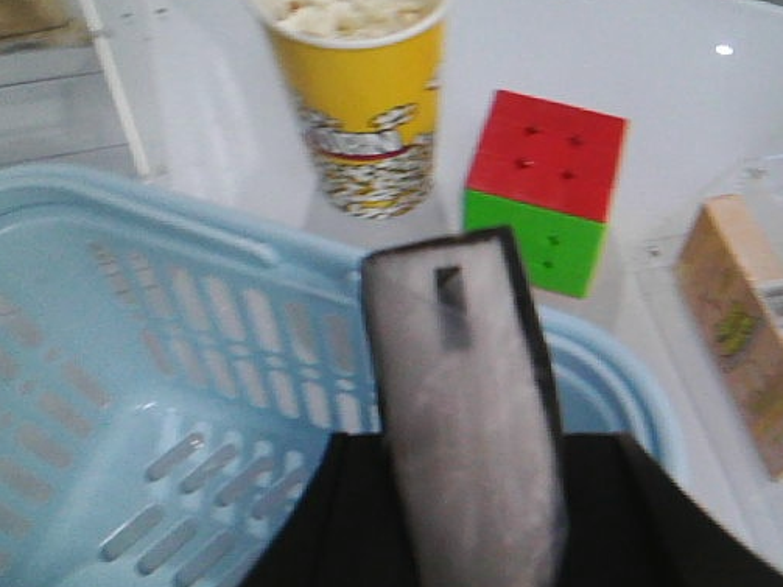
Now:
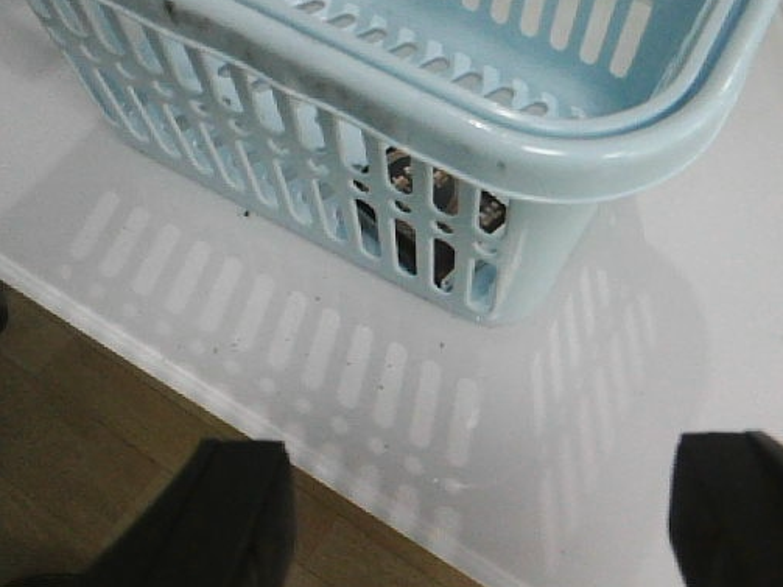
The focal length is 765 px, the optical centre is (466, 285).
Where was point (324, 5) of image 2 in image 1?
[203, 439]
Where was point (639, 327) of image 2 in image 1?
out of view
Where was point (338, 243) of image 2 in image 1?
out of view
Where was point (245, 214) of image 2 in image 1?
out of view
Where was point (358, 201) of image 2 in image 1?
out of view
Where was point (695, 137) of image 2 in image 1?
out of view
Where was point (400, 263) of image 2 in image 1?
out of view
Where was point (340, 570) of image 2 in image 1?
out of view
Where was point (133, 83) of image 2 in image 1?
out of view
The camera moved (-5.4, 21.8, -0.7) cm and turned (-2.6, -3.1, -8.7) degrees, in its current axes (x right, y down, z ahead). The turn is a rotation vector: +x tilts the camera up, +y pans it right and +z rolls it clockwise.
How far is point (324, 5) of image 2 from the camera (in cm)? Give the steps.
In image 1: (203, 439)
Lens distortion: small
Corrected for the turn = (203, 439) rotated by (2.6, 3.1, 8.7) degrees = (233, 364)
Disparity in y = 364 - 5 = 359 px
Pixels from centre = 364 - 285 = 79 px
Depth = (focal length × move down - pixels from centre × move ahead) / disparity = (765 × 21.8 - 79 × (-0.7)) / 359 = (16677 - (-55.3)) / 359 = 16732.3 / 359 = 46.6 cm
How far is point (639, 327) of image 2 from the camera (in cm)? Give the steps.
In image 1: out of view, so can't triangulate
Depth ≈ 39.2 cm
